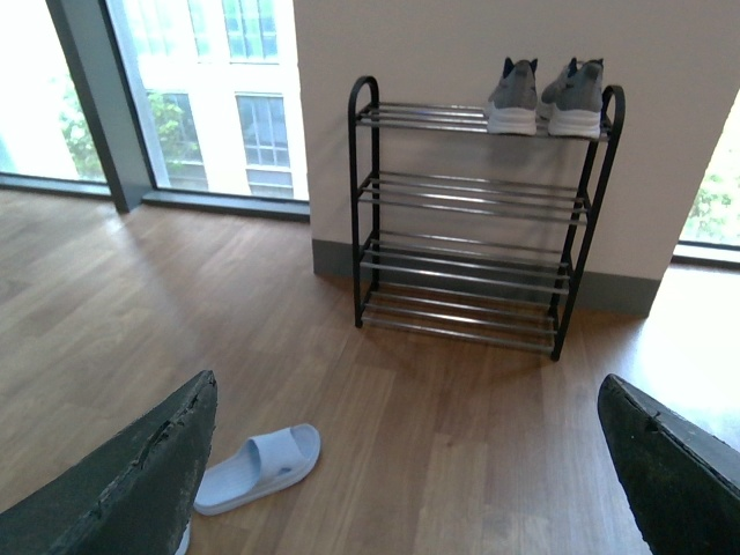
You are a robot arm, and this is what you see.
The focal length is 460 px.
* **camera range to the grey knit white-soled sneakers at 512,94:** 79.1 cm
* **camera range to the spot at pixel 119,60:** 163.2 cm
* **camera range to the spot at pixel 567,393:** 94.8 cm
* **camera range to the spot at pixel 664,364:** 101.7 cm
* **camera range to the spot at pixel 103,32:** 156.9 cm
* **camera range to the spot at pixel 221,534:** 71.5 cm
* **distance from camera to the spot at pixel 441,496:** 76.4 cm
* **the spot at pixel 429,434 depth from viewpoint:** 86.7 cm
